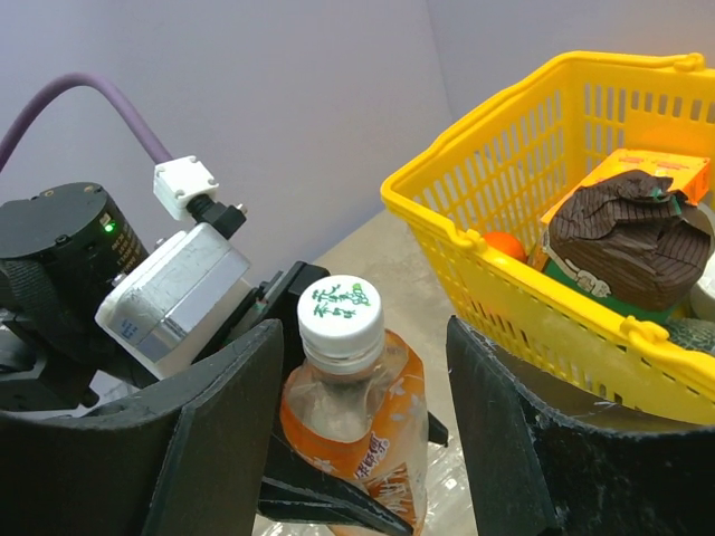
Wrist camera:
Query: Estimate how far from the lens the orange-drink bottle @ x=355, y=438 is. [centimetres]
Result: 16.9
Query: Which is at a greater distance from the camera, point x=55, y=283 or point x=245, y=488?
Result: point x=55, y=283
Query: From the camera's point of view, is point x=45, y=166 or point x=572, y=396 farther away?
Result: point x=45, y=166
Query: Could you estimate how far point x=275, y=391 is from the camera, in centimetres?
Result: 13.6
